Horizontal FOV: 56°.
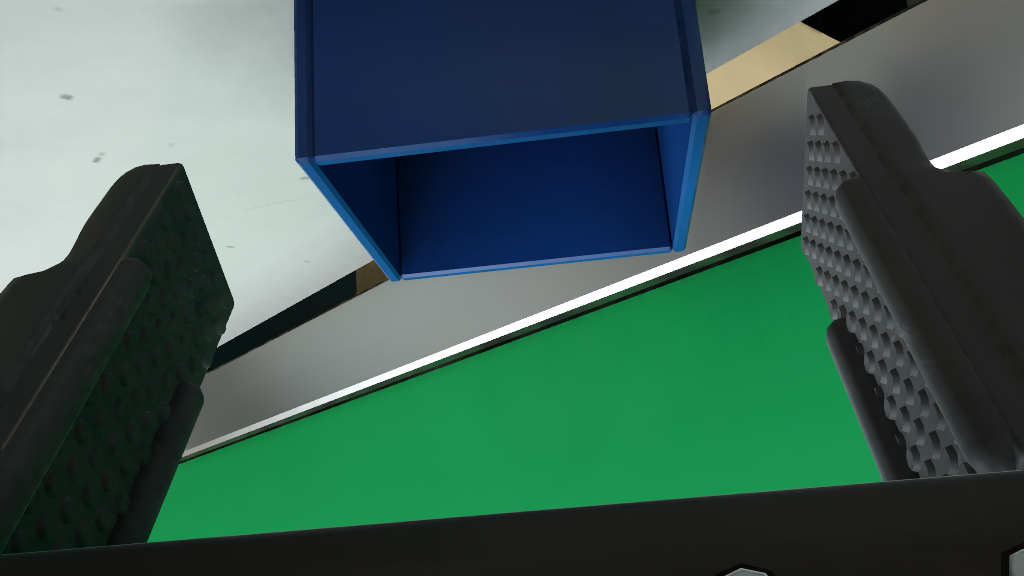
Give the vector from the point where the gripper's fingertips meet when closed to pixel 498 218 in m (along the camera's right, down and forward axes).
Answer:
(-0.001, -0.003, 0.074)

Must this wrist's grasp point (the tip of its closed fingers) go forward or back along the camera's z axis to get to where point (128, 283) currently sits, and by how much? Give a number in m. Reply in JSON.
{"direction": "back", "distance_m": 0.030}

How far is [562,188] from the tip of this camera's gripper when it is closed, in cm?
7.6

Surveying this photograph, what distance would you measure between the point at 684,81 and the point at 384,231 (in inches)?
3.25

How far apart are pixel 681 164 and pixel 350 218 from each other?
6.5 centimetres

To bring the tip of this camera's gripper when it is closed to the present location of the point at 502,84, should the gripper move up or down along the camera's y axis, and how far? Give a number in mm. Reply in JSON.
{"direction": "up", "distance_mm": 21}

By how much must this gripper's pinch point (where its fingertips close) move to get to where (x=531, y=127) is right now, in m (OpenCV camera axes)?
(0.005, -0.013, 0.006)

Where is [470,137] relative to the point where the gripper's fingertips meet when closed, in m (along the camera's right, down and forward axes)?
(-0.005, -0.011, 0.007)

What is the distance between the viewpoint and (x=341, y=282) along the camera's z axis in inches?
28.00

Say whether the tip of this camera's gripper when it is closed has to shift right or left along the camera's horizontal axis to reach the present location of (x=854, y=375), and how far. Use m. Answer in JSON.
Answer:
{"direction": "right", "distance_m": 0.046}

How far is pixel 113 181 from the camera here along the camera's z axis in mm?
280

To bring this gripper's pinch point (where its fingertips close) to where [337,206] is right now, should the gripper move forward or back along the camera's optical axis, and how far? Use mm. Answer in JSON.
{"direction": "forward", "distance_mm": 28}

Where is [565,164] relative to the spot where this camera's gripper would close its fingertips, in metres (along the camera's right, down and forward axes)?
(0.015, -0.016, 0.076)

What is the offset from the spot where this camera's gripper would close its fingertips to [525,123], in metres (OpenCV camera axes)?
(0.004, -0.014, 0.006)

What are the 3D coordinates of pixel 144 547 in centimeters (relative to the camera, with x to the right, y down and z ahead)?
(-2.7, 1.9, 7.1)

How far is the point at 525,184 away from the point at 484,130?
2.73 inches

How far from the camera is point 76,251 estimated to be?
0.130 metres

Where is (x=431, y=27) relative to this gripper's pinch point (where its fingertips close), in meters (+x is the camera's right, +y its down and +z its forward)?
(-0.012, -0.032, 0.013)

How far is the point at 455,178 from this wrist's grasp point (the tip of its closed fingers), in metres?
0.080

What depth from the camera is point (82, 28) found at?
206 mm
